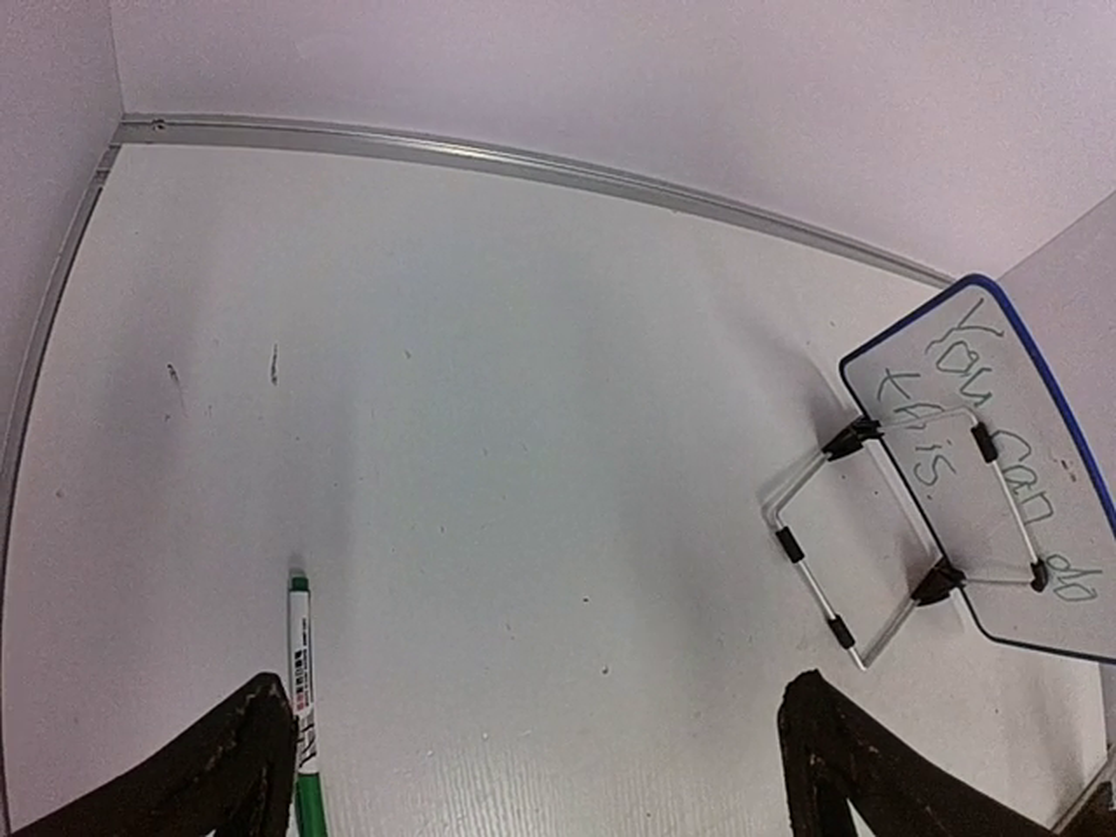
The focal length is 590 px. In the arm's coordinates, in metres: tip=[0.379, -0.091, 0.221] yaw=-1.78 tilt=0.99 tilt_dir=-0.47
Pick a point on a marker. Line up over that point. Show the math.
Marker: at (311, 815)
Where the gripper would land: (389, 697)
Gap right in the image ≈ -0.038 m
Gap up in the image ≈ -0.066 m
Image right, in the arm's axes = (cos(yaw), sin(yaw)) = (cos(-1.78), sin(-1.78)) = (-0.208, -0.978)
Image up, in the arm's axes = (-sin(yaw), cos(yaw)) = (0.978, -0.208)
Move = gap right × image right + gap up × image up = -0.038 × (-0.208, -0.978) + (-0.066) × (0.978, -0.208) = (-0.057, 0.051) m
Goal = tip + move = (0.379, -0.091) + (-0.057, 0.051) = (0.322, -0.040) m
Distance to move = √((-0.057)² + 0.051²) = 0.076 m
Already lined up (within 0.02 m)? 0.076 ≥ 0.02, so no
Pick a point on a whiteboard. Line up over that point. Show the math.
Whiteboard: at (963, 353)
Where the gripper would land: (389, 697)
Gap right in the image ≈ 0.314 m
Gap up in the image ≈ 0.184 m
Image right, in the arm's axes = (cos(yaw), sin(yaw)) = (cos(-1.78), sin(-1.78)) = (-0.208, -0.978)
Image up, in the arm's axes = (-sin(yaw), cos(yaw)) = (0.978, -0.208)
Move = gap right × image right + gap up × image up = 0.314 × (-0.208, -0.978) + 0.184 × (0.978, -0.208) = (0.115, -0.345) m
Goal = tip + move = (0.379, -0.091) + (0.115, -0.345) = (0.494, -0.436) m
Distance to move = √(0.115² + (-0.345)²) = 0.364 m
Already lined up (within 0.02 m)? 0.364 ≥ 0.02, so no
